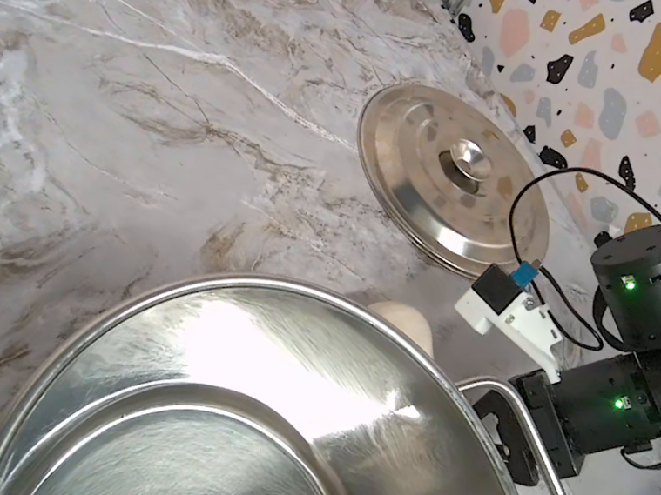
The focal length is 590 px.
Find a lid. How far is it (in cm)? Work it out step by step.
Location: (449, 171)
Edge pixels: (370, 100), (510, 239)
Span in pixels = √((510 − 370)² + (239 − 100)²) = 197 px
Actual span ≈ 21.4 cm
Distance = focal length × actual span ÷ span in pixels = 590 × 21.4 ÷ 197 = 64.1 cm
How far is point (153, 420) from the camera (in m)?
0.409
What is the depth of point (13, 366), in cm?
39.1
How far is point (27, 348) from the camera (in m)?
0.399
